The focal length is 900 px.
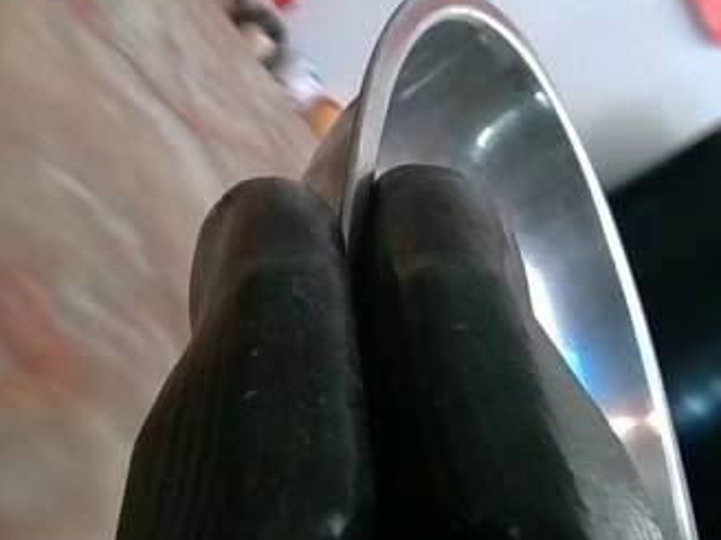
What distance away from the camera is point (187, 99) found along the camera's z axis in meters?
0.59

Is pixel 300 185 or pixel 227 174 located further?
pixel 227 174

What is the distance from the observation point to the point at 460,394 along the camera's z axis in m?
0.07

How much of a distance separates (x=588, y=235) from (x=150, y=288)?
218mm

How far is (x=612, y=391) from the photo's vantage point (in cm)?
23.0

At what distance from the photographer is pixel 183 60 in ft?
2.05

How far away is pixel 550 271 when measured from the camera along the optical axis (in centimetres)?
22.3

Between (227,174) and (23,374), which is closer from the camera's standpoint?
(23,374)

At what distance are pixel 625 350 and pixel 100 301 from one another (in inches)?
7.80

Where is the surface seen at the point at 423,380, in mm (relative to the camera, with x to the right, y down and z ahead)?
(4, 8, 67)

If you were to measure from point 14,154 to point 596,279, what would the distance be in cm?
22.8

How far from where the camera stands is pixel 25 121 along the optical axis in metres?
0.36

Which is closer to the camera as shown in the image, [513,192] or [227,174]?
[513,192]

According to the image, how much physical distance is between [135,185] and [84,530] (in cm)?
20.9

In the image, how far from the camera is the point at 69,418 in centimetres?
28.2

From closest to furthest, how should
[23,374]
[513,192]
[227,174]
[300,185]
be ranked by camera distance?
[300,185] → [513,192] → [23,374] → [227,174]

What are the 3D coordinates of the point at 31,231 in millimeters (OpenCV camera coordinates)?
(-121, -14, 319)

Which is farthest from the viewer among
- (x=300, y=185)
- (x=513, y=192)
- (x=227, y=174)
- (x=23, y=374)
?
(x=227, y=174)

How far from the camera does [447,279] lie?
74 millimetres

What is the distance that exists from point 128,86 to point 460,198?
44.4cm

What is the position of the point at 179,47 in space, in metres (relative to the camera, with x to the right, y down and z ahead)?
(-0.133, -0.164, 0.636)

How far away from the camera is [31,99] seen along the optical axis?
376 mm

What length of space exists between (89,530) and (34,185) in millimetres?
141
